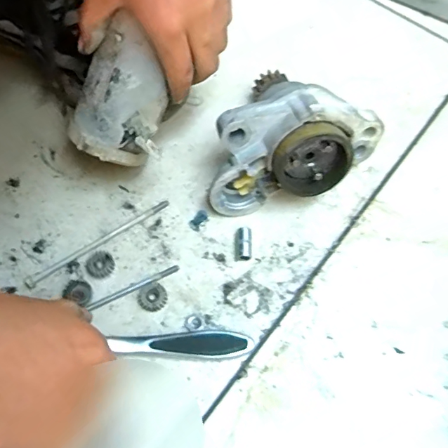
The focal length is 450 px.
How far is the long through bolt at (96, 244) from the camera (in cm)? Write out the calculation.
Edge pixels: (25, 285), (166, 200)
Real size ≈ 13.4 cm
Apparent size = sqrt((166 - 25)^2 + (285 - 200)^2) = 165 px
Depth = focal length * real size / apparent size = 450 * 13.4 / 165 = 36.5 cm
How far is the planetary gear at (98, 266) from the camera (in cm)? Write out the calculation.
Edge pixels: (84, 265), (115, 265)
Real size ≈ 2.4 cm
Apparent size = 115 - 84 = 31 px
Depth = focal length * real size / apparent size = 450 * 2.4 / 31 = 34.8 cm
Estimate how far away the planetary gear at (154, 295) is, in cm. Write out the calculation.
Edge pixels: (137, 297), (167, 297)
Real size ≈ 2.4 cm
Apparent size = 167 - 137 = 30 px
Depth = focal length * real size / apparent size = 450 * 2.4 / 30 = 36.0 cm
